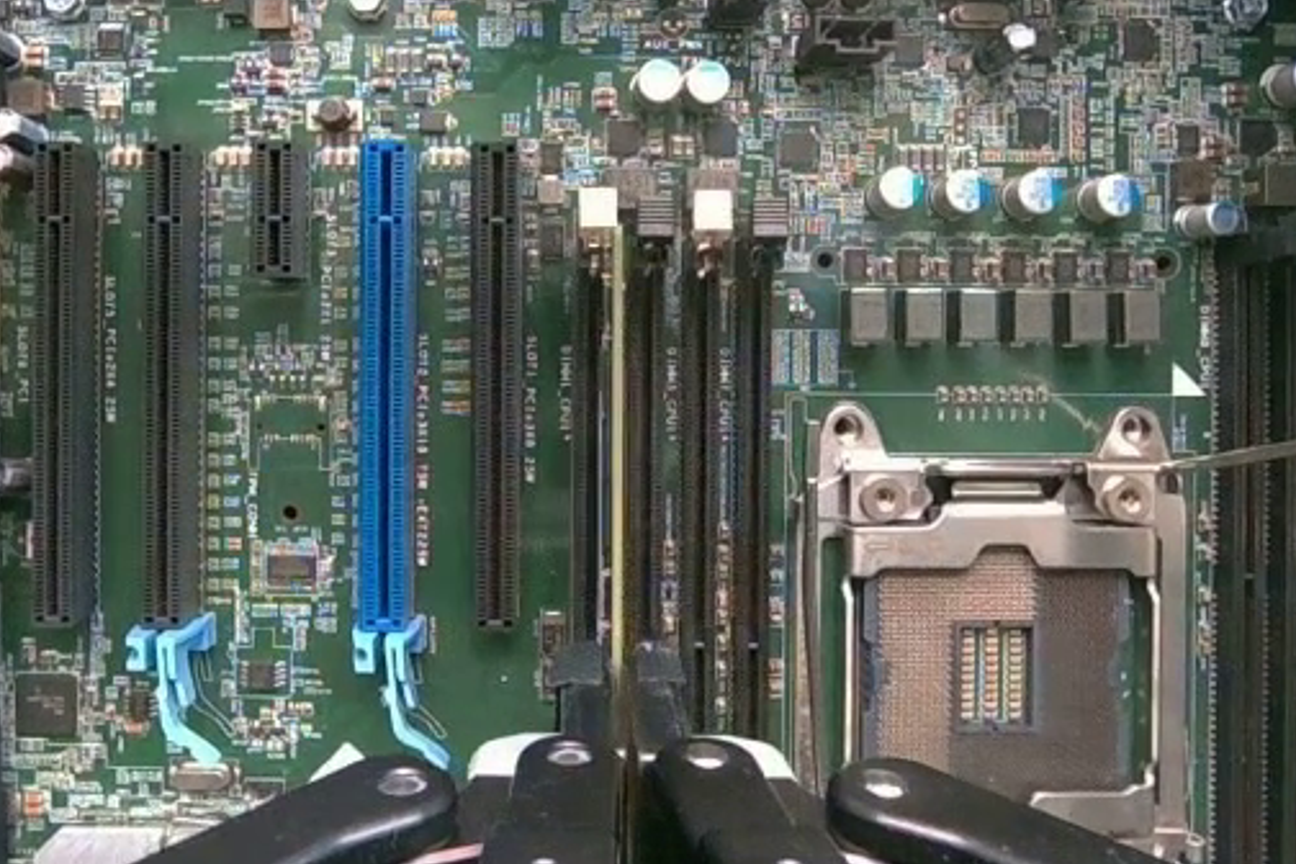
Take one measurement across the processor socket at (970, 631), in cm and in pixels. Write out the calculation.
Actual size ≈ 6.8 cm
Edge pixels: (841, 630), (1186, 634)
Size in the image = √((1186 − 841)² + (634 − 630)²) = 345 px
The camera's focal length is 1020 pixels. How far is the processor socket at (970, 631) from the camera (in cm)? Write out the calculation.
Distance = focal length × actual size ÷ size in the image = 1020 × 6.8 ÷ 345 = 20.1 cm
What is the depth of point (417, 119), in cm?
19.6
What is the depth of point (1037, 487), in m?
0.193
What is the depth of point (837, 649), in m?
0.193
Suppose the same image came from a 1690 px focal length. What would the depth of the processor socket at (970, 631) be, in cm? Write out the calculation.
Distance = focal length × actual size ÷ size in the image = 1690 × 6.8 ÷ 345 = 33.3 cm
